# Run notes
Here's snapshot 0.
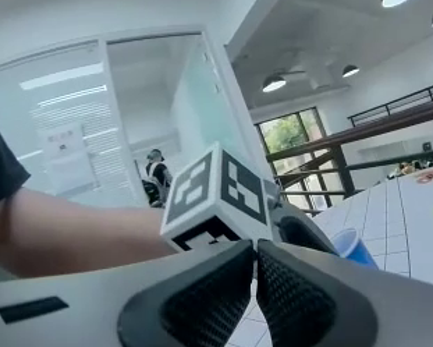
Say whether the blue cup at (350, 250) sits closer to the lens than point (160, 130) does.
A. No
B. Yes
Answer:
B
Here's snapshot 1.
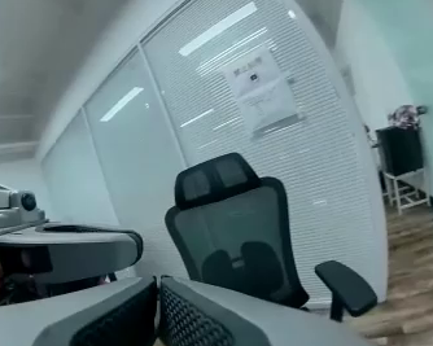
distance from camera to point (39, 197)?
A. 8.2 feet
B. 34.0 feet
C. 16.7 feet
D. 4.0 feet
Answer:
A
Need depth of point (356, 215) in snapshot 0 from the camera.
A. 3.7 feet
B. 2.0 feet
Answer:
B
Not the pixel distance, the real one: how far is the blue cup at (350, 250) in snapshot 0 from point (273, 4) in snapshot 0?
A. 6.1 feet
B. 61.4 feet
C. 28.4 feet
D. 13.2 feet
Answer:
A
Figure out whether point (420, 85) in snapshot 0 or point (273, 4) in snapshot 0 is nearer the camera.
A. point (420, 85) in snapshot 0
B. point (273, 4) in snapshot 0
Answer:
B
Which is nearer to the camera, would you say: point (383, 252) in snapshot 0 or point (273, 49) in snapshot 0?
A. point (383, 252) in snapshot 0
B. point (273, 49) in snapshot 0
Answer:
A
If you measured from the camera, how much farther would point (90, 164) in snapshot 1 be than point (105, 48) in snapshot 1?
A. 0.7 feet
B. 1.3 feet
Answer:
B
